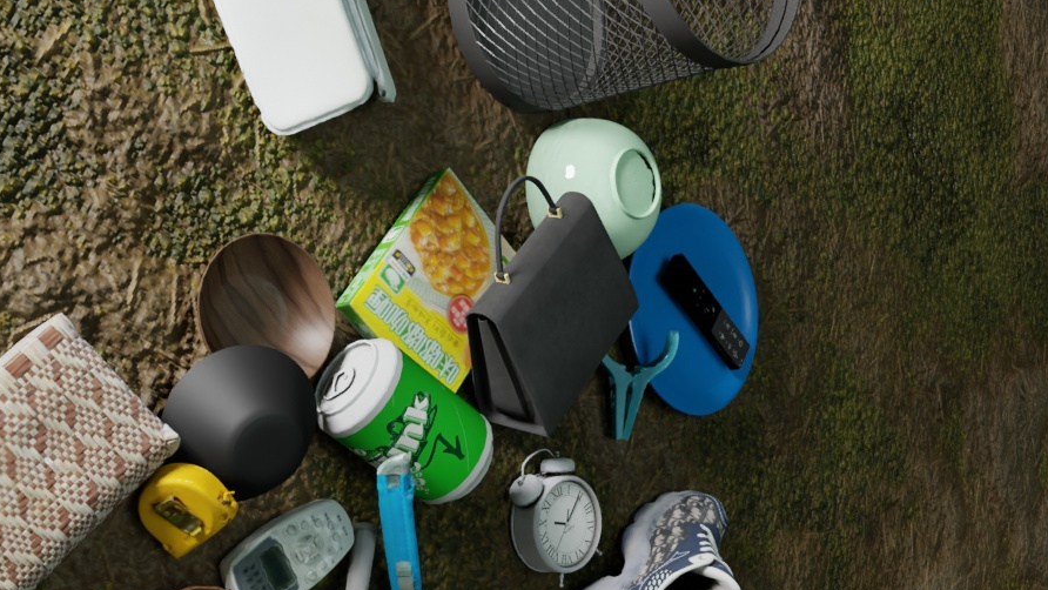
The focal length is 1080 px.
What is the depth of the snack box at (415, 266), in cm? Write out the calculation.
Opposite edges: (469, 192), (361, 335)
True size ≈ 15.5 cm
Apparent size = √((469 - 361)² + (335 - 192)²) = 179 px
Distance from the camera = focal length · true size / apparent size = 1080 · 15.5 / 179 = 93.5 cm
